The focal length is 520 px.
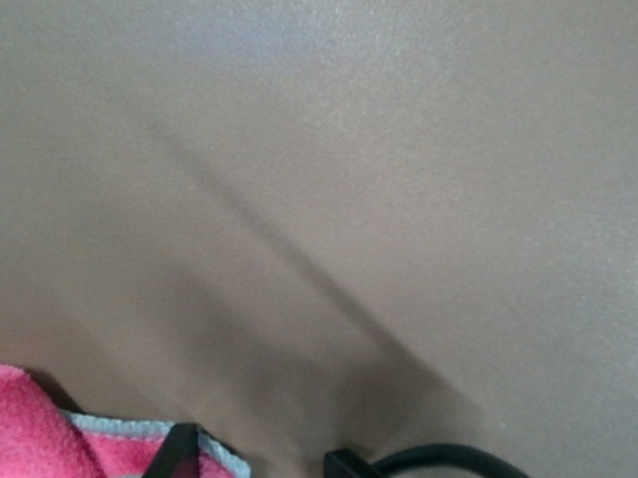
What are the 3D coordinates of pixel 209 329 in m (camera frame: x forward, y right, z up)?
(0.147, -0.032, -0.026)

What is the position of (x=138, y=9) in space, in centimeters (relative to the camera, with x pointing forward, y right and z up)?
(13.7, -4.8, 6.0)

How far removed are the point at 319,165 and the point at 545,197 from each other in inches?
2.26

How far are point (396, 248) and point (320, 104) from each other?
0.139ft

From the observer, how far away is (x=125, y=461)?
0.481ft

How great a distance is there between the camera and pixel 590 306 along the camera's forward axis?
13.2 cm

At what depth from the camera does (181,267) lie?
0.145 meters

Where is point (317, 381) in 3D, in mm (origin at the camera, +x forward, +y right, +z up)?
(145, -1, -41)

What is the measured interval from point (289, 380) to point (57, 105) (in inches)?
3.99

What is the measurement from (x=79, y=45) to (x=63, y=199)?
0.140 feet

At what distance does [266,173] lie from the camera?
0.454 ft

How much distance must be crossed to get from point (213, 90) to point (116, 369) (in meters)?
0.087

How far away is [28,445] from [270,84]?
121 mm

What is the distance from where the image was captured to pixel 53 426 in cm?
14.3

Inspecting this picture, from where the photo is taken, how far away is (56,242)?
0.488 ft

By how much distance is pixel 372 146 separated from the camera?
134 millimetres

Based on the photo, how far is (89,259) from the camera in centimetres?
14.8

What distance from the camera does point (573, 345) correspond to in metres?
0.134
